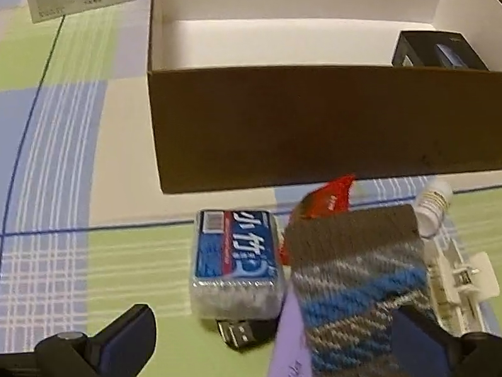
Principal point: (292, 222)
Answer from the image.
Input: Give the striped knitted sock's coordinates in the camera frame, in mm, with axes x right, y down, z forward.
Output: (48, 38, 262)
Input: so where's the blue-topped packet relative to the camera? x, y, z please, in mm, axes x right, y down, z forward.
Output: (-22, 46, 271)
